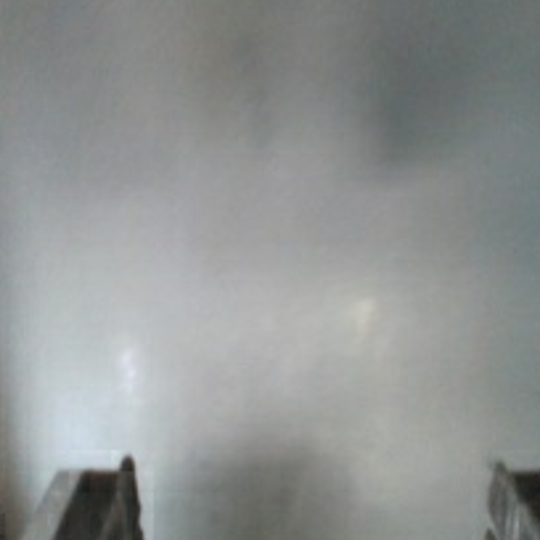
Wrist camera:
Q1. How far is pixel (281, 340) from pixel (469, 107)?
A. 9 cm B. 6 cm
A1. B

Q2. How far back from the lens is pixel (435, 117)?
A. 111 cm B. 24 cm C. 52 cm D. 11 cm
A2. D

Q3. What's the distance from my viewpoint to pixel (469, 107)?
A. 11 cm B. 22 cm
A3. A

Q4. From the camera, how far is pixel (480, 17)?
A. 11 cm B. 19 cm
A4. A

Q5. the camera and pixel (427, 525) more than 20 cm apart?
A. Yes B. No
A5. B

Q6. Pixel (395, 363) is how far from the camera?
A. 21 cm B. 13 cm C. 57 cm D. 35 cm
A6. B

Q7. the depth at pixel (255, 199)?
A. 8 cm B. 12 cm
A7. B

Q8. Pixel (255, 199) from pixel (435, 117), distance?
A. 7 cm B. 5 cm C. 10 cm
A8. B

